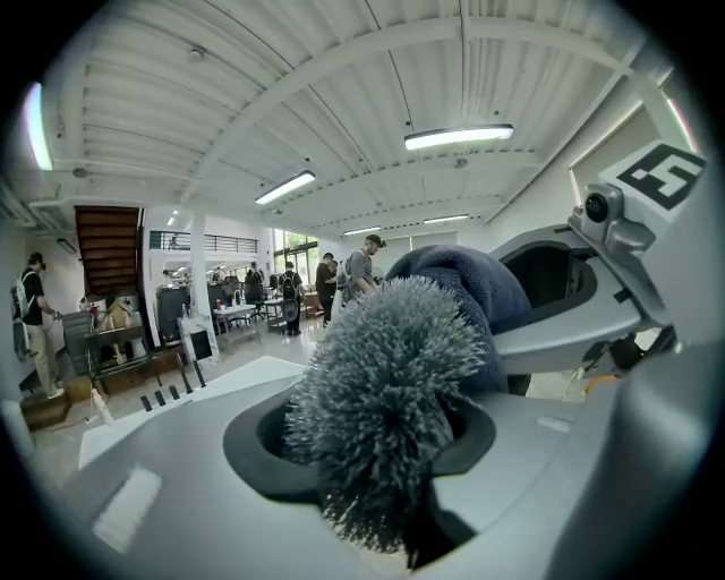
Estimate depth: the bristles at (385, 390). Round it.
About 0.05 metres.

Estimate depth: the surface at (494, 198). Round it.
About 3.11 metres.

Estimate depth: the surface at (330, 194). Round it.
About 2.97 metres.

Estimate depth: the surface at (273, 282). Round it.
About 4.36 metres.

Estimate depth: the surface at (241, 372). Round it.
About 0.63 metres.

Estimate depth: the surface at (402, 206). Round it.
About 3.93 metres.

